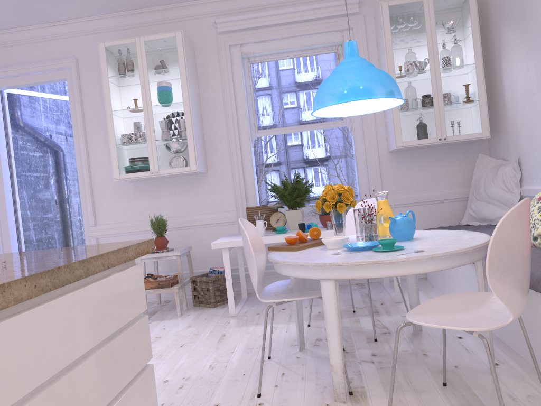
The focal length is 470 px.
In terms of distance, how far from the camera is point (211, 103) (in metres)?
4.71

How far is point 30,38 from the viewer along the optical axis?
4852mm

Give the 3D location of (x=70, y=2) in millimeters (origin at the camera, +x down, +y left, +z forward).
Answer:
(-1868, 1873, 4376)

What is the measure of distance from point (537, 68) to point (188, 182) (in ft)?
10.4

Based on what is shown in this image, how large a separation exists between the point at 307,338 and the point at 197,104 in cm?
261

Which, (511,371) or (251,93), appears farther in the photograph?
(251,93)

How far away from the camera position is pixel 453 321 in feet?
5.41

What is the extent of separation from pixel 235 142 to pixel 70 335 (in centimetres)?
378

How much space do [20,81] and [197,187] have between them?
2.21 metres

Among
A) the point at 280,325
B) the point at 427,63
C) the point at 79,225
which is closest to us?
the point at 280,325

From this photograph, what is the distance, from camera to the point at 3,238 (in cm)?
501

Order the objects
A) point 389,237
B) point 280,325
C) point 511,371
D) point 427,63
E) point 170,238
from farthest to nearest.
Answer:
point 170,238 → point 427,63 → point 280,325 → point 389,237 → point 511,371

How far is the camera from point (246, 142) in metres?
4.72

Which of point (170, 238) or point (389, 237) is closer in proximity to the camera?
point (389, 237)

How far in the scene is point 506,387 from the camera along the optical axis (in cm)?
204

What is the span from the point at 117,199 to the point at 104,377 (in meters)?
3.88

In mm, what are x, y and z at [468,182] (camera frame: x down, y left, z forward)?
(-195, -1902, 4493)

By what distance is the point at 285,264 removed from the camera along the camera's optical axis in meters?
2.19

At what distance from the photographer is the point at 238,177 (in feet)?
15.4

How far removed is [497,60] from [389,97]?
2065mm

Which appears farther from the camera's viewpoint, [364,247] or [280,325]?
[280,325]

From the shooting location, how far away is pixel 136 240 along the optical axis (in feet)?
5.15

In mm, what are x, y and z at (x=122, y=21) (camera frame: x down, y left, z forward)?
(-1837, 1499, 4758)
